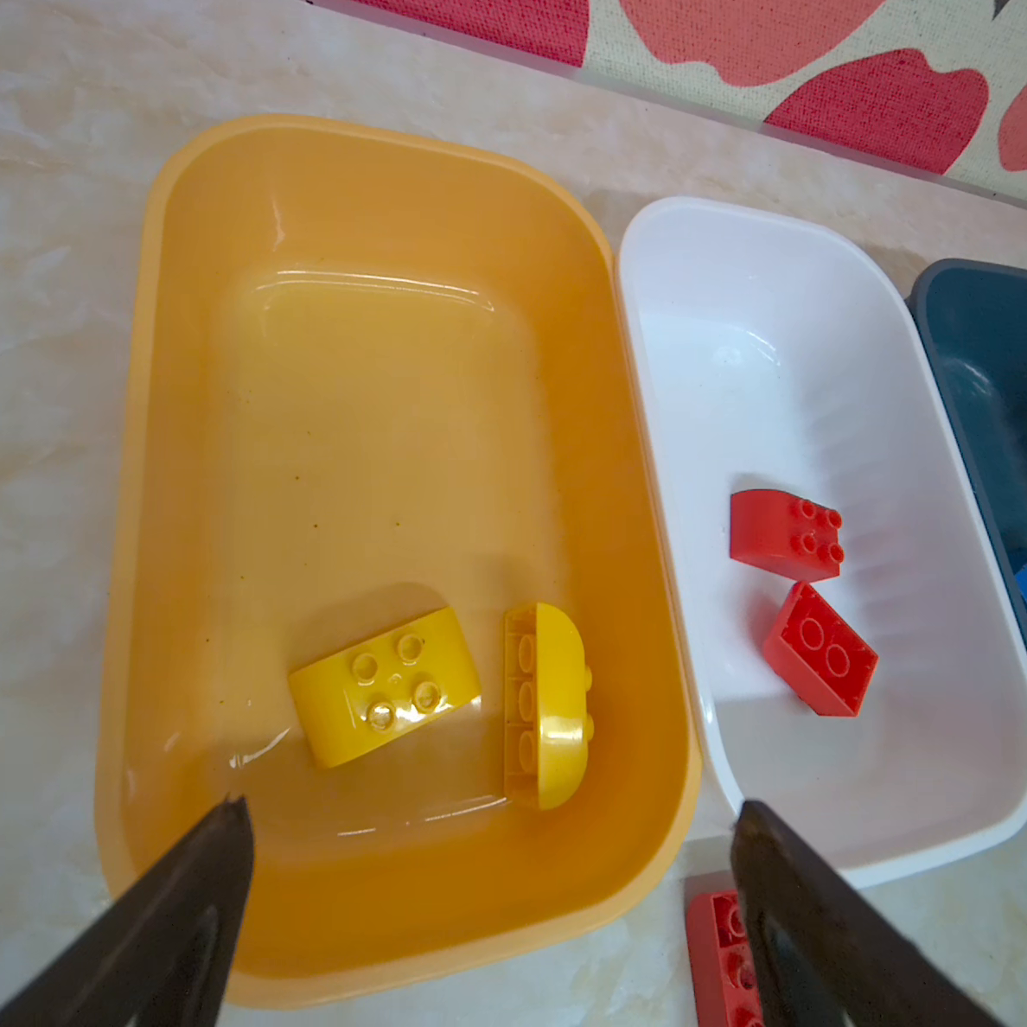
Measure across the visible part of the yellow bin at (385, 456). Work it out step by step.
Actual size ~ 16.2 cm
Opposite edges: (115, 550), (668, 588)
Size in pixels = sqrt((668 - 115)**2 + (588 - 550)**2) = 554 px
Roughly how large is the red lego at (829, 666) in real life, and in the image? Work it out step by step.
Actual size ~ 5.2 cm
Opposite edges: (779, 614), (862, 700)
Size in pixels = sqrt((862 - 779)**2 + (700 - 614)**2) = 120 px
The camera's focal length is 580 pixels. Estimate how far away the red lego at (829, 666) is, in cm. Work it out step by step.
Depth = focal length * actual size / size in pixels = 580 * 5.2 / 120 = 25.1 cm
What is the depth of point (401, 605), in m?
0.226
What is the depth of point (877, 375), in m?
0.285
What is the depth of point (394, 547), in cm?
23.2
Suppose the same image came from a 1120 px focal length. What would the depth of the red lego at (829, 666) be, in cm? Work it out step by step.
Depth = focal length * actual size / size in pixels = 1120 * 5.2 / 120 = 48.5 cm
